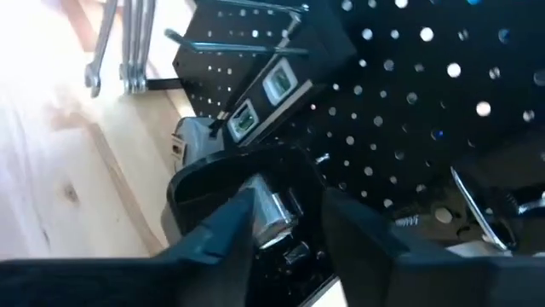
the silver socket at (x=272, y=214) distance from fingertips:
10.6cm.
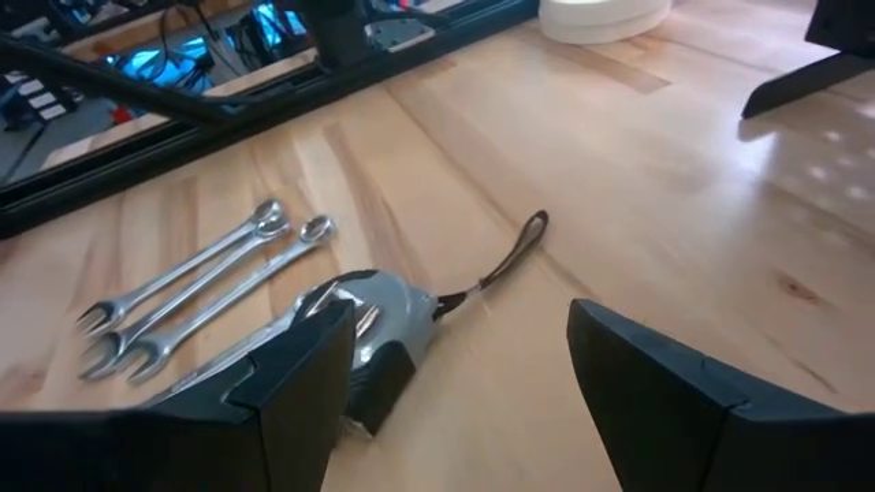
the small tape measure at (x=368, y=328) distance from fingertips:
8.8cm.
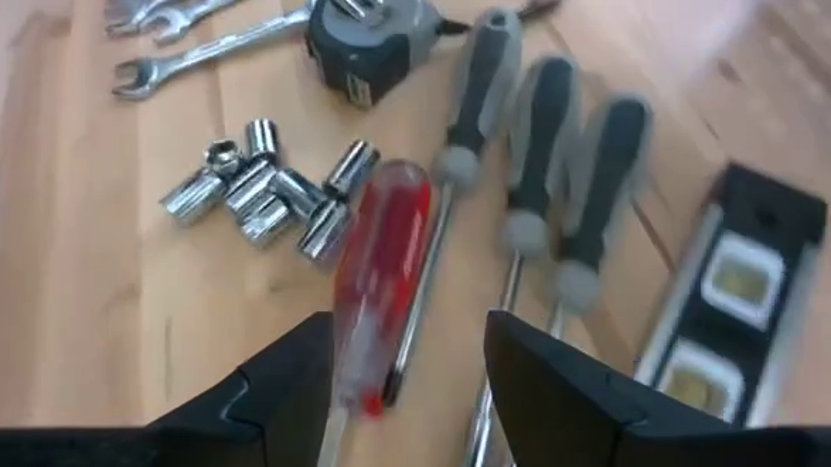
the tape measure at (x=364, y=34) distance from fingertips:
16.9cm.
